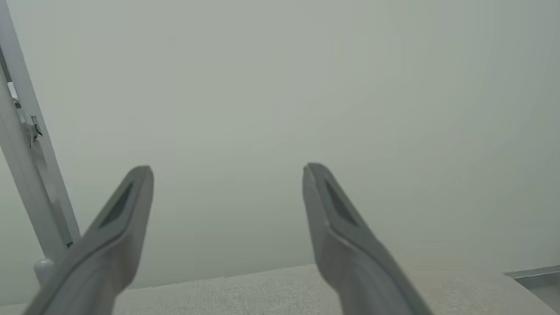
depth reading for the surface at <249, 224> - 678 mm.
distance the surface at <12, 105> to the surface at <523, 60> - 800 mm.
the surface at <419, 91> distance from lens - 619 mm.
